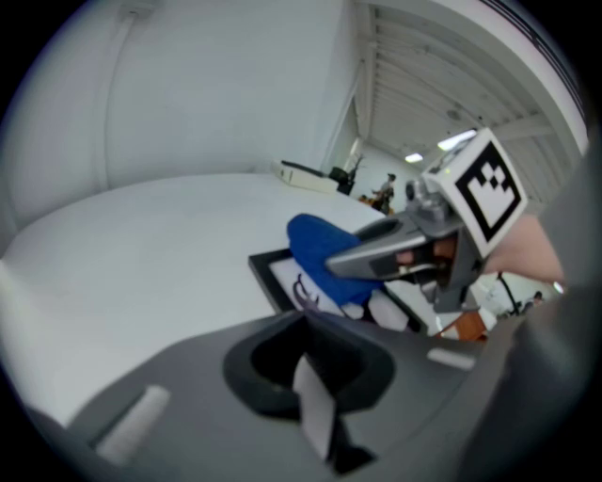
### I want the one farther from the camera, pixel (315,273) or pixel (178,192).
Pixel (178,192).

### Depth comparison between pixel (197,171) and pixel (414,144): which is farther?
Pixel (414,144).

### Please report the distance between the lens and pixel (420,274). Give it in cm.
12.5 centimeters.

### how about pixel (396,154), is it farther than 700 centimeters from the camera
No.

